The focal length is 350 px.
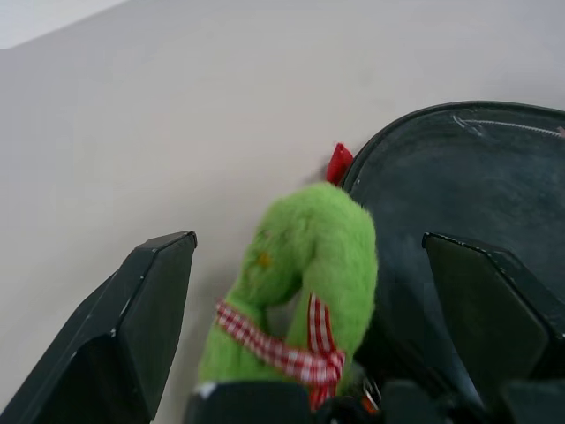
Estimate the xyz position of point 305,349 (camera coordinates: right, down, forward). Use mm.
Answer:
(5, 33, 84)

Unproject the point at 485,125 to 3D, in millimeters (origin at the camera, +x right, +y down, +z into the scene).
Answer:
(103, -44, 176)

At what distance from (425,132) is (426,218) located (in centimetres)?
5.0

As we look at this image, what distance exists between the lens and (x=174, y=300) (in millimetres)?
84

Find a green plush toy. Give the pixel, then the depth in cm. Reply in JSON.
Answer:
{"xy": [300, 274], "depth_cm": 9.8}

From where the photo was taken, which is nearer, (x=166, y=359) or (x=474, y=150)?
(x=166, y=359)

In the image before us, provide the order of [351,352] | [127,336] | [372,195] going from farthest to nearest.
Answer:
[372,195]
[351,352]
[127,336]

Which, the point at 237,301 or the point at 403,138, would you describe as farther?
the point at 403,138

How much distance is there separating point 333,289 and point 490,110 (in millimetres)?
153

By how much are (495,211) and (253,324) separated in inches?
4.32

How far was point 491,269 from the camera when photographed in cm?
7.2

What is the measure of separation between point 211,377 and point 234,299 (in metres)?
0.022

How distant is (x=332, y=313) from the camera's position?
0.274ft

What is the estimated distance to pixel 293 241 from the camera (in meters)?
0.097

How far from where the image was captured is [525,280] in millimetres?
68

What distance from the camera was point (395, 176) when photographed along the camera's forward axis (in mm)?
141

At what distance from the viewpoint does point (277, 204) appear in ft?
0.348

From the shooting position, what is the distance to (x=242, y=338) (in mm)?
95
